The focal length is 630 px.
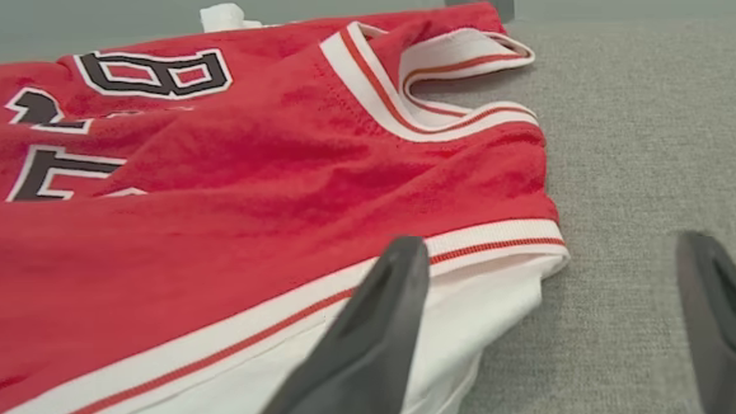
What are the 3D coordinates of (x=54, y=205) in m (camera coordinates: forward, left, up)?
(0.241, 0.103, 0.001)

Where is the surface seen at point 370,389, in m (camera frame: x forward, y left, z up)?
(0.084, -0.001, -0.024)

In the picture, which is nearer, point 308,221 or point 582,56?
point 308,221

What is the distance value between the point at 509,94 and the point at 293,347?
0.163 m

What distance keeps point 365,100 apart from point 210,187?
2.55 inches

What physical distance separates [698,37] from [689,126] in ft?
0.347

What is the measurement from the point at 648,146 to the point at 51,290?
21.5 centimetres

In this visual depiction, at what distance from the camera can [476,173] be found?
222mm

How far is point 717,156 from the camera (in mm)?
225

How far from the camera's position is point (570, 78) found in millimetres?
296

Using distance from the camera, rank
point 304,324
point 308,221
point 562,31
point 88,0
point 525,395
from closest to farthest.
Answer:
point 525,395
point 304,324
point 308,221
point 562,31
point 88,0

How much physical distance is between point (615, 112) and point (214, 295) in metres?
0.178

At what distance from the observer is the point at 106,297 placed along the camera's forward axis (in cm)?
21.6

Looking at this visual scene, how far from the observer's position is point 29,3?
0.782 meters

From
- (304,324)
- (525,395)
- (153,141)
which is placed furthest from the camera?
(153,141)

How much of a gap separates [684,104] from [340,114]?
15.2cm

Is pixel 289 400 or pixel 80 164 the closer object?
pixel 289 400

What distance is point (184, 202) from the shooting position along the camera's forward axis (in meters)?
0.234

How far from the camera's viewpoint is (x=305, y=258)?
0.213m

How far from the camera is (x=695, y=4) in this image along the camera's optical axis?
603mm

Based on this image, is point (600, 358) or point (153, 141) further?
point (153, 141)

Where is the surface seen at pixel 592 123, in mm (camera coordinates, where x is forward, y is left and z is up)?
(257, -96, 36)

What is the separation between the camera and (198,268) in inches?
8.60
